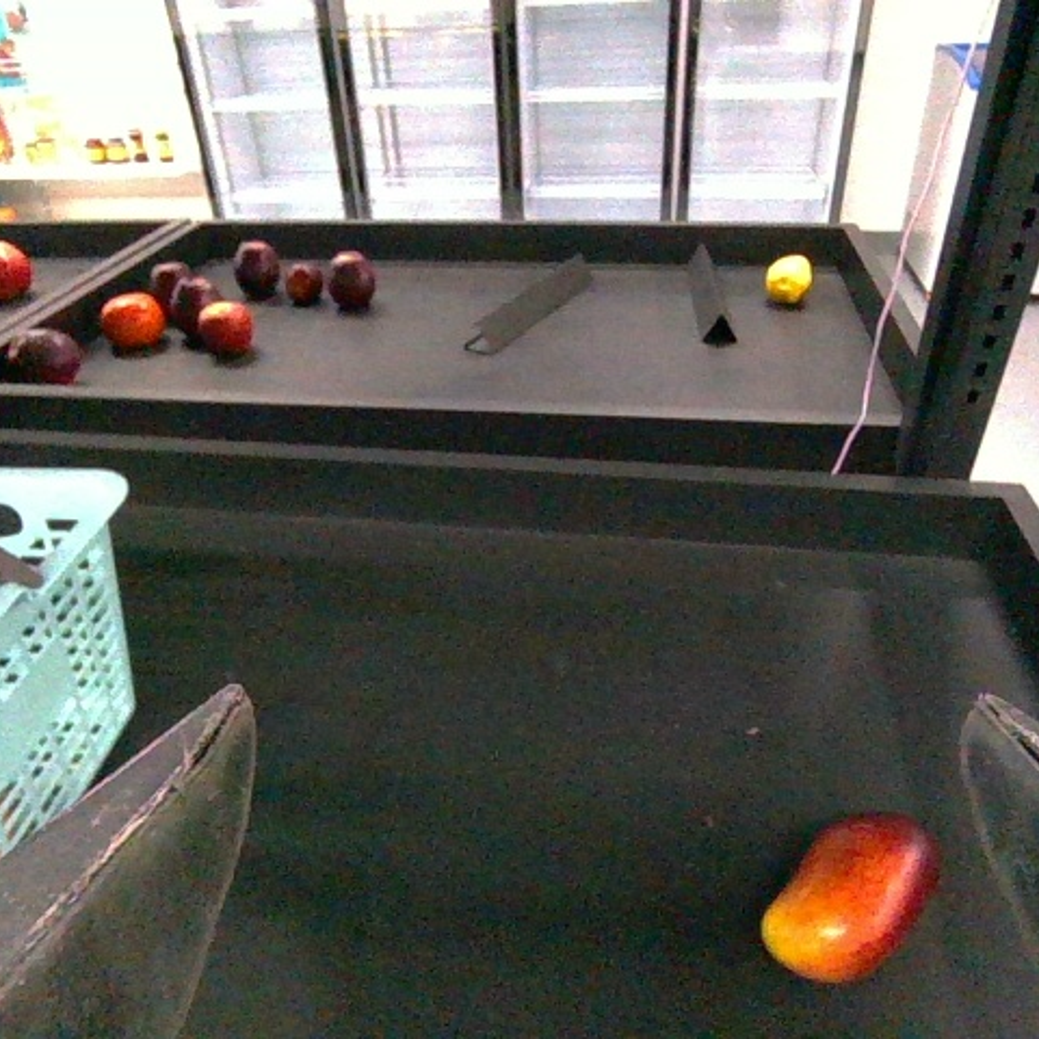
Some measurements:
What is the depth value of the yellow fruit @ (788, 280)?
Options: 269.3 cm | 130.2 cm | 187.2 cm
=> 130.2 cm
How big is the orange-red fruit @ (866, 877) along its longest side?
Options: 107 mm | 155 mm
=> 107 mm
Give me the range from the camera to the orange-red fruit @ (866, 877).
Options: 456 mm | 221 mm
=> 456 mm
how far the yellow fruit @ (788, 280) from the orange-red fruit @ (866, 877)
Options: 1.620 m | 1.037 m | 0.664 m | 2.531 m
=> 1.037 m
